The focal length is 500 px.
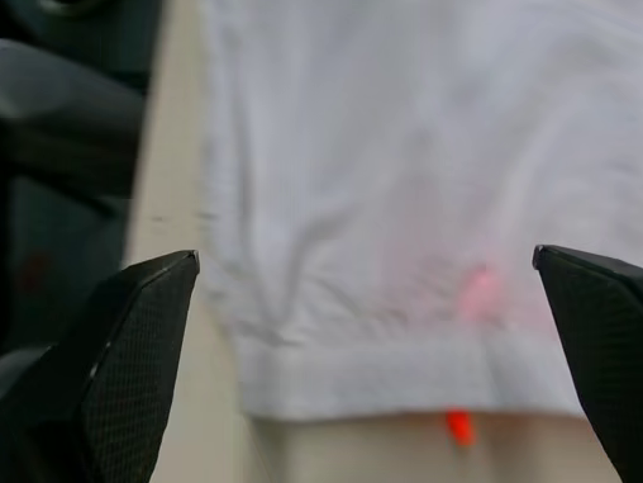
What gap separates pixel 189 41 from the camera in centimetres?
24.2

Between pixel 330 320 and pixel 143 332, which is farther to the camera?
pixel 330 320

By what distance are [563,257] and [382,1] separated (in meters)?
0.199

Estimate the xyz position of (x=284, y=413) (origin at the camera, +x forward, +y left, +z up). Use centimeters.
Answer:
(18.5, 1.4, -6.3)

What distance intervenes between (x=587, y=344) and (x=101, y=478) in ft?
0.248

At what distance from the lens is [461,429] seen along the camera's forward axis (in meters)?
0.182

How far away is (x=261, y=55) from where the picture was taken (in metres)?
0.238

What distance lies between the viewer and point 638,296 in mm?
72

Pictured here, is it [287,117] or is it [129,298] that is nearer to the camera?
[129,298]

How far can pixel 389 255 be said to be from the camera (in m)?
0.204

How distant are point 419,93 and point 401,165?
3.9 centimetres

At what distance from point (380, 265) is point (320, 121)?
0.239 feet

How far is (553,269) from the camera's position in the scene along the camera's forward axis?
9.6 centimetres

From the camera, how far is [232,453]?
0.181 meters

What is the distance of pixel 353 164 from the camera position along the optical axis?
0.219 meters

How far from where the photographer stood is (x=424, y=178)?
0.708ft

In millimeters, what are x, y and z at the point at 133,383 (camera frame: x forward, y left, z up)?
(70, 26, -20)

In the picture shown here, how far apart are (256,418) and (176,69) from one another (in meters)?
0.164

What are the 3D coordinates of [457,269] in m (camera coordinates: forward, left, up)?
(0.201, -0.055, -0.011)

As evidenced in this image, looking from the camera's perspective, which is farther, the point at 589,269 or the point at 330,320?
the point at 330,320

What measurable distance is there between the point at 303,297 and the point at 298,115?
0.278ft
